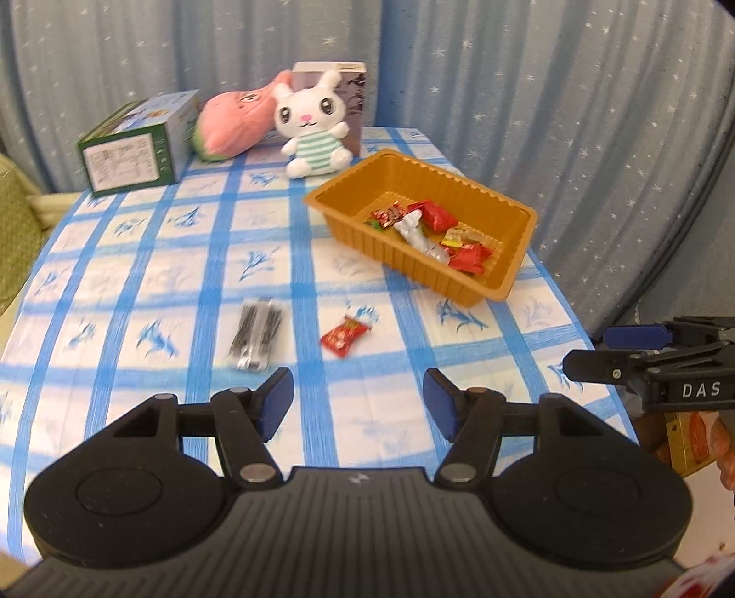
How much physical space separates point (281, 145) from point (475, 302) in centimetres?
54.4

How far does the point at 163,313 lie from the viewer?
367 millimetres

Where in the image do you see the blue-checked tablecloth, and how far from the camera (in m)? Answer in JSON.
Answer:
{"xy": [138, 276], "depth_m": 0.402}

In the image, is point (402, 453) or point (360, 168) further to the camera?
point (360, 168)

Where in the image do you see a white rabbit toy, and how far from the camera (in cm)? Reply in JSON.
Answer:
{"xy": [314, 133], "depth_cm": 54.0}

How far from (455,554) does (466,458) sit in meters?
0.026

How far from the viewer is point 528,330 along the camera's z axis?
1.282 feet

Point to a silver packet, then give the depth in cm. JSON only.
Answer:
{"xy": [420, 234], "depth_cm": 45.1}

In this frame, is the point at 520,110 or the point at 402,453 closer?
the point at 402,453

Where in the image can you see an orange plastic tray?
[496, 278]

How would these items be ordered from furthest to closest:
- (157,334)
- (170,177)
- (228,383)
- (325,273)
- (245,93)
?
(245,93) → (170,177) → (325,273) → (157,334) → (228,383)

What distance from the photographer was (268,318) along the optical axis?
1.155ft

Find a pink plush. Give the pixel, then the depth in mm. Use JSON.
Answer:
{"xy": [234, 124], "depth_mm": 565}

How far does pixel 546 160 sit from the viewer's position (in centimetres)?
84.8

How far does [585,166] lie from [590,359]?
0.964 meters

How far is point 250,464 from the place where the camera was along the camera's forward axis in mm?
63

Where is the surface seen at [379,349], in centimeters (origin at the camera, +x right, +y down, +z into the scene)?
(2.2, 6.2, 36.2)

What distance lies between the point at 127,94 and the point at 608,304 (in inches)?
73.11

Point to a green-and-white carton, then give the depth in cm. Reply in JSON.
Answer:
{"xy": [133, 154], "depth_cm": 49.4}

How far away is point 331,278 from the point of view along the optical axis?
1.406 ft

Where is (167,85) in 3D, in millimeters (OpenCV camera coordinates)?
(-525, -563, 712)

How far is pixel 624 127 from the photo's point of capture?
2.314 ft

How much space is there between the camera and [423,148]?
0.731 metres
